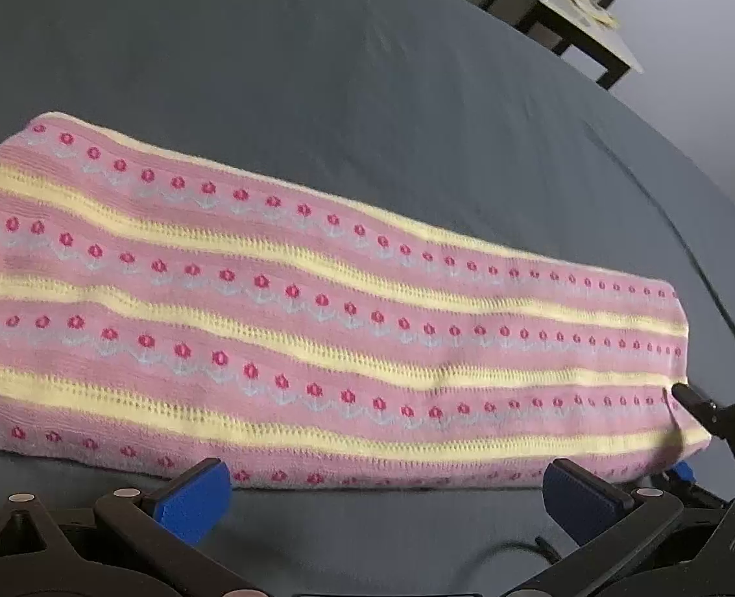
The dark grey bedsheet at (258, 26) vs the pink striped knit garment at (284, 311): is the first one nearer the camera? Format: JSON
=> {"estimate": false}
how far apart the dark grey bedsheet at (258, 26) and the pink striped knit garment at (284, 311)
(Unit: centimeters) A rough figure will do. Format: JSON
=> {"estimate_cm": 26}
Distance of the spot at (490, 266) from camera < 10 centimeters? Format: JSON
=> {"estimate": false}
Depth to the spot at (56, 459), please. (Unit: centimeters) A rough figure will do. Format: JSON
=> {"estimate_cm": 16}
